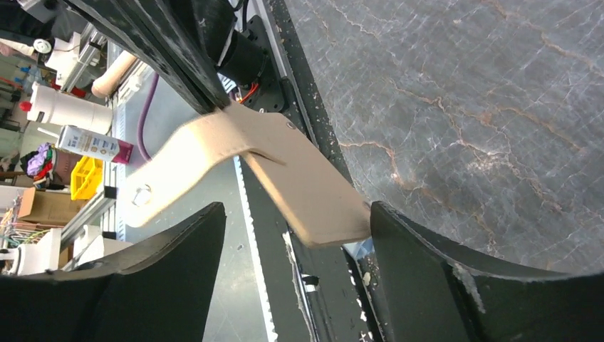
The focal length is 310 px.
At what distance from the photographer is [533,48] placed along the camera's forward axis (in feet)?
0.82

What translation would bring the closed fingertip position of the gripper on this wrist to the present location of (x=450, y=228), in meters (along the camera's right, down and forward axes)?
(0.129, 0.031, 0.111)

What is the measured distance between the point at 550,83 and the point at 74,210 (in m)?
3.38

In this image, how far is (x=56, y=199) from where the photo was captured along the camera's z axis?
8.822 ft

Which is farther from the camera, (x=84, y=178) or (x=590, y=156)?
(x=84, y=178)

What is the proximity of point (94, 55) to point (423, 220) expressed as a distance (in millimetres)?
1266

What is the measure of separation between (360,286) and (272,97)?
10.49 inches

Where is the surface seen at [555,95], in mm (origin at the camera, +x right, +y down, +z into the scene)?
(197, -59, 236)

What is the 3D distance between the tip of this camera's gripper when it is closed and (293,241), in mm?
218

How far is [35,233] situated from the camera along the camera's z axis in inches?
105.15

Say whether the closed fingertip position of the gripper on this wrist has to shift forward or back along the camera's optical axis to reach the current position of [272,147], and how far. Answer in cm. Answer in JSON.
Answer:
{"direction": "back", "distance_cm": 2.2}

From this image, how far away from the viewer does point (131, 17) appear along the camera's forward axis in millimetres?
101

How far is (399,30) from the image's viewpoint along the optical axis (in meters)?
0.33

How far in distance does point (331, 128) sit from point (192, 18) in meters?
0.24

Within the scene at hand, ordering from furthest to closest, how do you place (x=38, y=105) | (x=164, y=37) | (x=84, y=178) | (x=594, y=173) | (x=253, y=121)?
(x=84, y=178), (x=38, y=105), (x=594, y=173), (x=253, y=121), (x=164, y=37)

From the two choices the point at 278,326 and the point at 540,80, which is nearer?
the point at 540,80

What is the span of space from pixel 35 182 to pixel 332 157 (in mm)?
3712

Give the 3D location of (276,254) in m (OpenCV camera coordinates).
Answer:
(-0.028, 0.098, 0.365)

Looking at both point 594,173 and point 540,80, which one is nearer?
point 594,173

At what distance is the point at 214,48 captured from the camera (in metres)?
0.37

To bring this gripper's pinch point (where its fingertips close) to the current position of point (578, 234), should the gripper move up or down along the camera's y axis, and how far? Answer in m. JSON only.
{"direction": "down", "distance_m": 0.026}

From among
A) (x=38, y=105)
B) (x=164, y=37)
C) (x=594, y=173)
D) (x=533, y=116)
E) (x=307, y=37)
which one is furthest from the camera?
(x=38, y=105)

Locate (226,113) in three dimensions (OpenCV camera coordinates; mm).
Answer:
(-29, -23, 121)

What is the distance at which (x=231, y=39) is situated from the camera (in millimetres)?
409

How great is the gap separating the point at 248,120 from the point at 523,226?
22.4 cm

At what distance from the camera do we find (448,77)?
29.0 cm

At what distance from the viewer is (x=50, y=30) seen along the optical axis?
1123 mm
